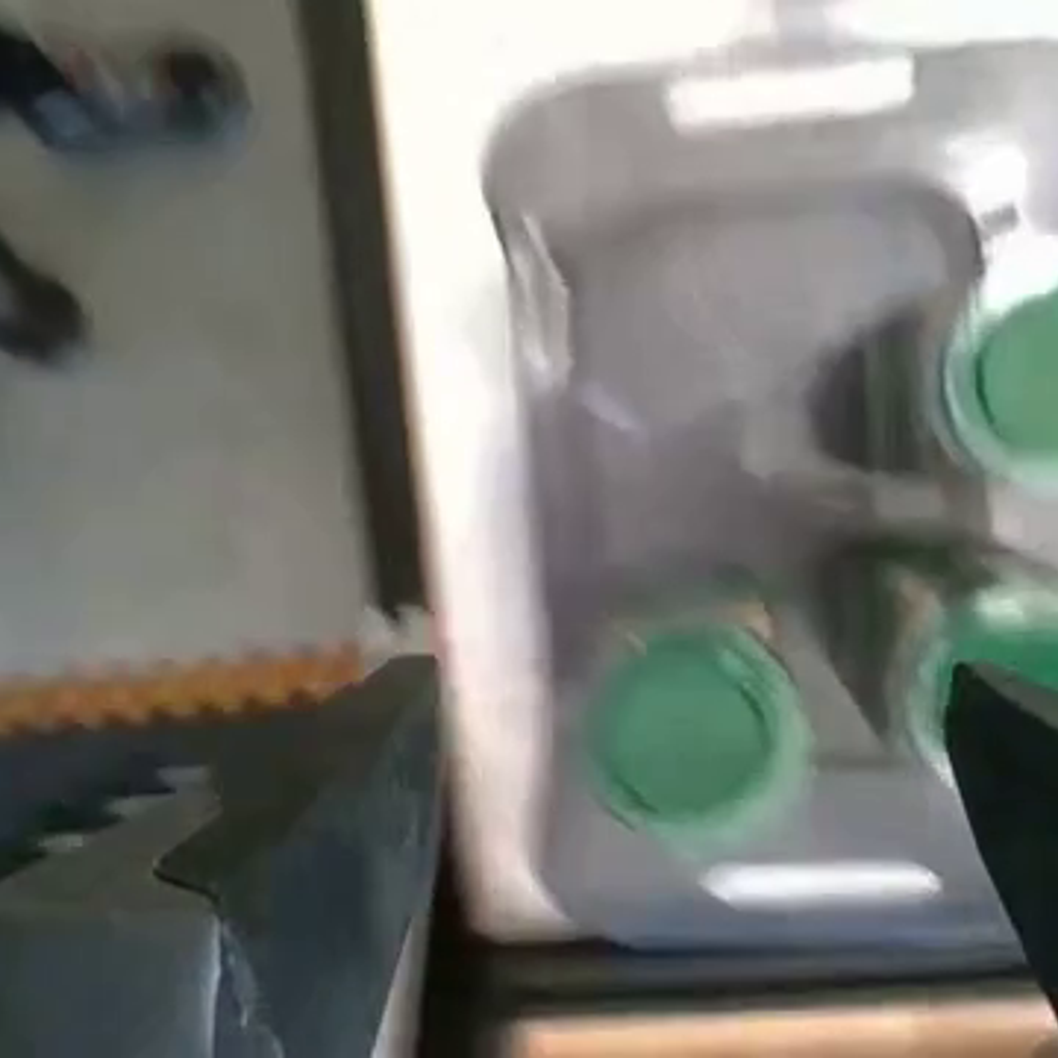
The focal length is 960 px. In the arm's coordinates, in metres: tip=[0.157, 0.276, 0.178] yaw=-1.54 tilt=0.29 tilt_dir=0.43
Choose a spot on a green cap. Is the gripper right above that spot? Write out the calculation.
Green cap: pixel (700, 730)
Where the gripper would land: (715, 542)
Gap right in the image: about -0.002 m
Gap up in the image: about -0.026 m
Image right, in the arm's axes = (cos(yaw), sin(yaw)) = (cos(-1.54), sin(-1.54)) = (0.031, -1.000)
Image up, in the arm's axes = (-sin(yaw), cos(yaw)) = (1.000, 0.031)
Move = gap right * image right + gap up * image up = -0.002 * (0.031, -1.000) + (-0.026) * (1.000, 0.031) = (-0.026, 0.001) m
Target = tip + move = (0.157, 0.276) + (-0.026, 0.001) = (0.131, 0.277) m
Distance to move = sqrt((-0.026)^2 + 0.001^2) = 0.026 m
Lined up (within 0.02 m)? 0.026 >= 0.02, so no
